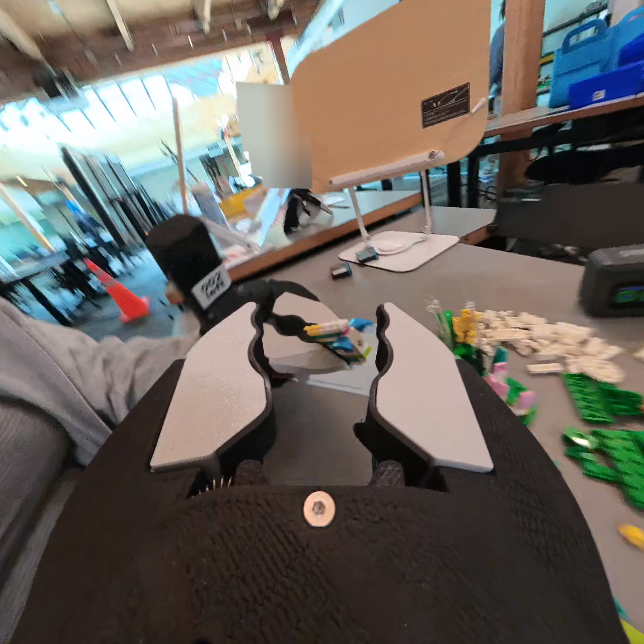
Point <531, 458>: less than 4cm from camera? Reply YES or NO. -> NO
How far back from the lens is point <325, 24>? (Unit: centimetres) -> 442.5
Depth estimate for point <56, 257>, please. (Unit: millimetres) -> 3600
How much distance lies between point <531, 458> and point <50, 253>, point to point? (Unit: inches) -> 233.5
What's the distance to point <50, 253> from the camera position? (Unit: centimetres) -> 411.7
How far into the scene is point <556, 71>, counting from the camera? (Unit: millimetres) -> 1458
